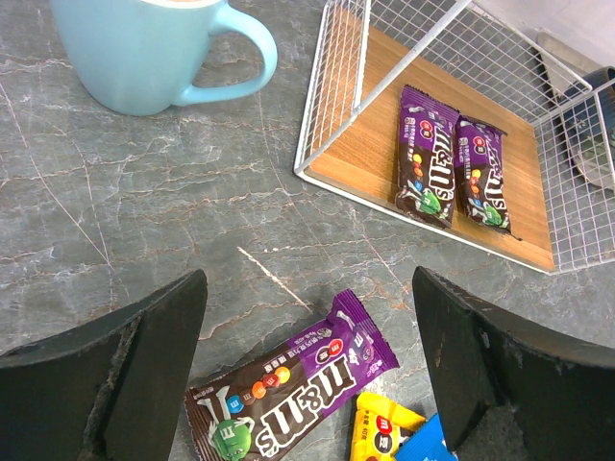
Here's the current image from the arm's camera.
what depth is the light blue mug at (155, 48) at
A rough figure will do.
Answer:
18 cm.
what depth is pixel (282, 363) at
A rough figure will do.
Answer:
22 cm.
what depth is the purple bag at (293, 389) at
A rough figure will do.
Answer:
22 cm.
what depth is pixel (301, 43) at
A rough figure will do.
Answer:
33 cm.
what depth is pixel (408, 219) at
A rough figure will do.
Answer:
33 cm.
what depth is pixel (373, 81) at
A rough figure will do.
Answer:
34 cm.
